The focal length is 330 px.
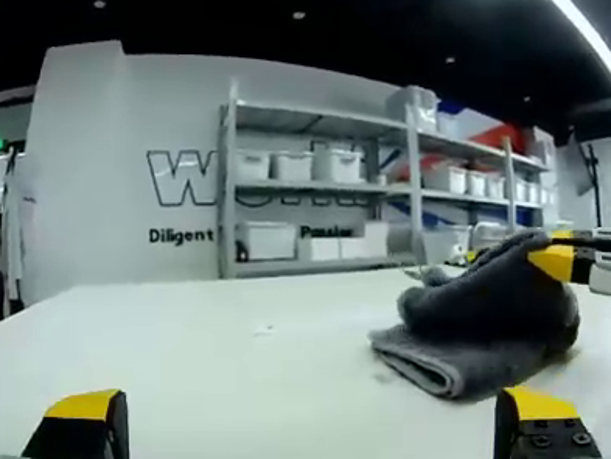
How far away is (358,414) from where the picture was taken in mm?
214

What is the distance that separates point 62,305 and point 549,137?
594.5cm

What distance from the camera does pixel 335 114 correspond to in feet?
7.99

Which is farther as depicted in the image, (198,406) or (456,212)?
(456,212)

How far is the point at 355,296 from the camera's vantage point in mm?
693

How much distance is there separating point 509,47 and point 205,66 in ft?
9.55

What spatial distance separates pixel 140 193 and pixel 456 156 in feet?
10.91

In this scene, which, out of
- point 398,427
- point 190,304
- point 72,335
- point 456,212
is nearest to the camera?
point 398,427

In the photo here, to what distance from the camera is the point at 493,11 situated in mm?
1973

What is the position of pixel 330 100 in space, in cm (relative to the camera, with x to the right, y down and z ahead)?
(24.2, -128.1, 308.8)

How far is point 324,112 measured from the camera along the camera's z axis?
2.40m

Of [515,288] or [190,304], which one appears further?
[190,304]

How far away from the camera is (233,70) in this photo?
108.43 inches

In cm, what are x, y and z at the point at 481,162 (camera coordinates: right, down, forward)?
(223.6, -88.4, 373.1)

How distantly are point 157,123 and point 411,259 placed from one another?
238.5 centimetres

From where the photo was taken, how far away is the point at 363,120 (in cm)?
253.5

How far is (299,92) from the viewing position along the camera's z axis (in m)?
2.98

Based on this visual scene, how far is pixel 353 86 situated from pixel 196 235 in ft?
7.17

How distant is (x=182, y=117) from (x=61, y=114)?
1084 millimetres

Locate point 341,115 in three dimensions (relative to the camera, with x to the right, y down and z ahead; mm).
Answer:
(275, -886, 2453)

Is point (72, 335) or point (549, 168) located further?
point (549, 168)

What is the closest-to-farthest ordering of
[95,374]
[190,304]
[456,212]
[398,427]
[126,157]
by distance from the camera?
1. [398,427]
2. [95,374]
3. [190,304]
4. [126,157]
5. [456,212]

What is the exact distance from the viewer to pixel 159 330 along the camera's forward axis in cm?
43.1
